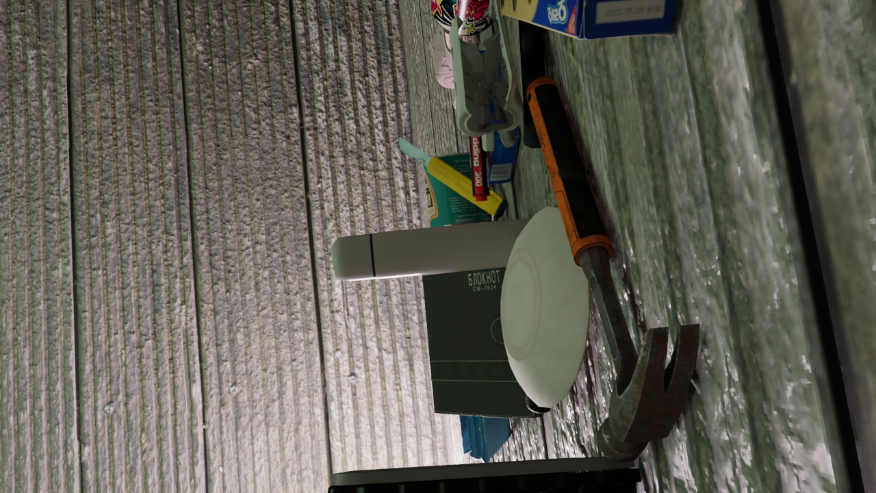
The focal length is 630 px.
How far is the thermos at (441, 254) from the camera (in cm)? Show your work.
Edges: (332, 260), (514, 242)
True span parallel to the image plane ≈ 20.3 cm
Span in the image = √((514 - 332)² + (260 - 242)²) = 183 px
Depth = focal length · true span / span in the image = 630 · 20.3 / 183 = 69.9 cm
